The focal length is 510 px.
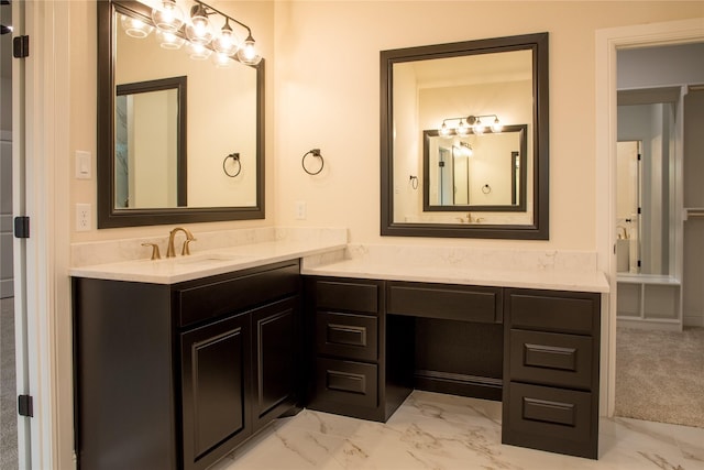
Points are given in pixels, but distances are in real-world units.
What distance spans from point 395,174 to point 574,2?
135cm

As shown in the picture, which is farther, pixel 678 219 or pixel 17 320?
pixel 678 219

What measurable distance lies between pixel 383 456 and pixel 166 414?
3.34 feet

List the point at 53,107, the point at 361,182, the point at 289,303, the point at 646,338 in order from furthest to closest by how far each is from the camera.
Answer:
the point at 646,338 → the point at 361,182 → the point at 289,303 → the point at 53,107

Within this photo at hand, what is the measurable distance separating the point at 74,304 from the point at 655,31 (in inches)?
119

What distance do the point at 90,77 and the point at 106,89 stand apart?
0.07 metres

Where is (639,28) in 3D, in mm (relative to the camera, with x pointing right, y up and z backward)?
(1482, 1066, -2648)

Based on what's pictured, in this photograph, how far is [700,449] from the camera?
7.89 ft

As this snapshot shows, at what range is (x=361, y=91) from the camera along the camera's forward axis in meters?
3.27

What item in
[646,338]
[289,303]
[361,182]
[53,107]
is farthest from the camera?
[646,338]

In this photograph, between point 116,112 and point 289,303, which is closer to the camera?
point 116,112

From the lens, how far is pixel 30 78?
1979 mm

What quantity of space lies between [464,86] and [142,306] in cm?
214

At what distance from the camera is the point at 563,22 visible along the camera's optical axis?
279 cm

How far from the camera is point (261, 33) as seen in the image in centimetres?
332

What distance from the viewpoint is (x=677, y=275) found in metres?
4.61

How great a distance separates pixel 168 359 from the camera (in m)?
1.88

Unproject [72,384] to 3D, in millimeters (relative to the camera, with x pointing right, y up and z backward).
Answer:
(-1121, -599, -2059)

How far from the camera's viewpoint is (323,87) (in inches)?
132

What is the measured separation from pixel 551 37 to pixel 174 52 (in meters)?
2.02

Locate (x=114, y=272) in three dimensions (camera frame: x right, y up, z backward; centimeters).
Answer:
(-90, -14, -195)

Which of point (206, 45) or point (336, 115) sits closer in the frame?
point (206, 45)

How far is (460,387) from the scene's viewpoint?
3.13 meters
